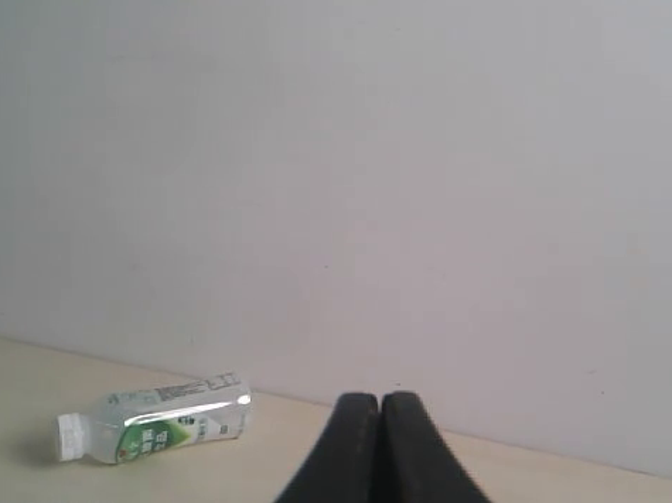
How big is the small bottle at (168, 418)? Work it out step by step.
Actual size ~ 17.4 cm
Edges: (57, 438), (251, 404)
Size in the image = sqrt((251 - 57)**2 + (438 - 404)**2) = 197 px
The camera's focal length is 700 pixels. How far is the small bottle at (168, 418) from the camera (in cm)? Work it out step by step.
Depth = focal length * actual size / size in the image = 700 * 17.4 / 197 = 61.8 cm
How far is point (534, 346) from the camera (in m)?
0.710
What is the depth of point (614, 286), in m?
0.674
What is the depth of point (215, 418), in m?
0.674
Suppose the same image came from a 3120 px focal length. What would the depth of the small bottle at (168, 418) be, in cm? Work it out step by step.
Depth = focal length * actual size / size in the image = 3120 * 17.4 / 197 = 275.6 cm
